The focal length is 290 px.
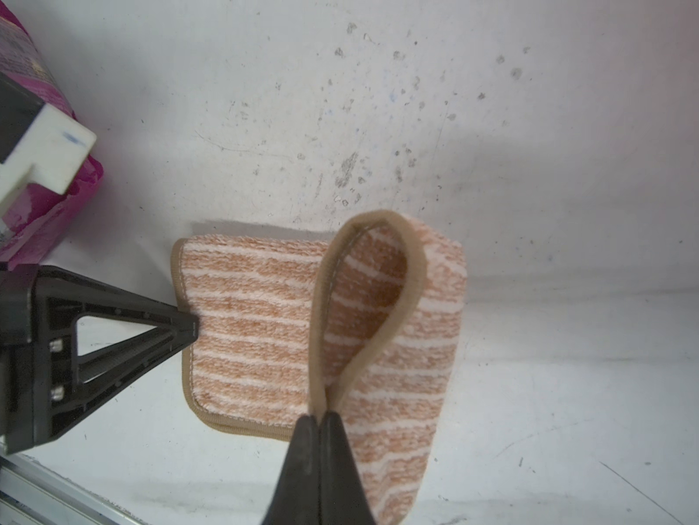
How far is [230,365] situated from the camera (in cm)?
18.1

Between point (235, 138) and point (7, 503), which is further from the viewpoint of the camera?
point (7, 503)

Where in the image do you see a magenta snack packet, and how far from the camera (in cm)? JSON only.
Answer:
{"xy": [43, 213], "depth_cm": 15.6}

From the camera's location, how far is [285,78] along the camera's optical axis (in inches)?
6.82

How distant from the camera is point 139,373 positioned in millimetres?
150

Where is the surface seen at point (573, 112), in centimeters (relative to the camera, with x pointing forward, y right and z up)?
(16.1, 11.2, 7.1)

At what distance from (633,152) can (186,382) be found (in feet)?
0.91

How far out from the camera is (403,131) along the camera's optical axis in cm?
16.9

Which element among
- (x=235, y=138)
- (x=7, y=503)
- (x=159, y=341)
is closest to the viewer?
(x=159, y=341)

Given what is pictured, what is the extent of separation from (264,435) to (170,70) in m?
0.23

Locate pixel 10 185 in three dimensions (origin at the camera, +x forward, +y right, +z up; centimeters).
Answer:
(10.5, -13.7, 2.9)

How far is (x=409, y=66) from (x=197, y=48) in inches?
5.18

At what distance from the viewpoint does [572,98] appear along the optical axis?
0.16 meters

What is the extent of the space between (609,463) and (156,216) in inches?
11.72

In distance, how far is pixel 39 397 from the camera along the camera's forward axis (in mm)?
105

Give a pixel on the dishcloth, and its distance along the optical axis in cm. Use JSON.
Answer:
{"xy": [257, 318], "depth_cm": 17.5}

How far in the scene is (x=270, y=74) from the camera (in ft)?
0.57

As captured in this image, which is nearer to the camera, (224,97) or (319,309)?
(319,309)

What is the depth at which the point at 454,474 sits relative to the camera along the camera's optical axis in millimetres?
179
